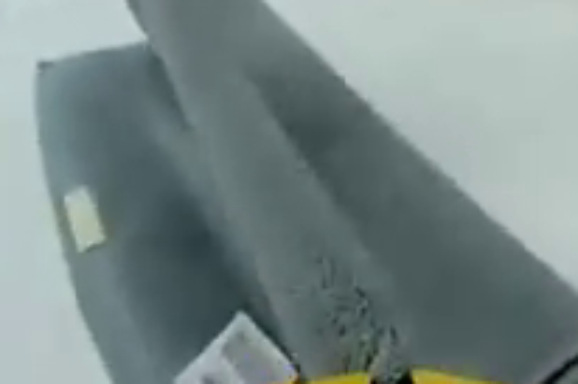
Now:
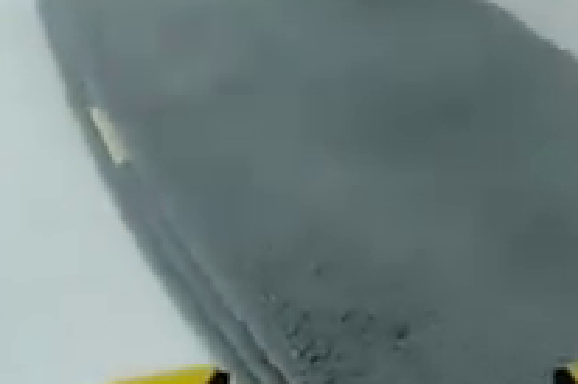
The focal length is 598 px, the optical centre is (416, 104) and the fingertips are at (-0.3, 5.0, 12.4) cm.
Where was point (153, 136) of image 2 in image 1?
[118, 240]
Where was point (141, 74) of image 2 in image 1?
[116, 185]
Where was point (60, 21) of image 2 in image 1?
[53, 121]
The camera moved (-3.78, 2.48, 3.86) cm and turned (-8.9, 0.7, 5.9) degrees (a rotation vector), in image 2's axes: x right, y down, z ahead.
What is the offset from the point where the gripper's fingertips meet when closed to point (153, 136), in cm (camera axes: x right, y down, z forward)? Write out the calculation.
Same point in image 1: (118, 240)
Lens distortion: too large to triangulate
Depth ≈ 21.6 cm
Right of the camera ≈ -10.2 cm
Down from the camera ≈ 1.2 cm
From the fingertips = (right, down, depth) - fingertips = (-10.2, 1.2, 21.6) - (-0.3, 5.0, 12.4) = (-9.9, -3.8, 9.2) cm
Between the fingers? no
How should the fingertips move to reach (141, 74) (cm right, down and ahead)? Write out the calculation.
Same point in image 1: (116, 185)
Lens distortion: too large to triangulate
Depth ≈ 24.4 cm
Right of the camera ≈ -12.2 cm
Down from the camera ≈ -1.4 cm
From the fingertips = (right, down, depth) - fingertips = (-12.2, -1.4, 24.4) - (-0.3, 5.0, 12.4) = (-11.9, -6.4, 12.0) cm
Between the fingers? no
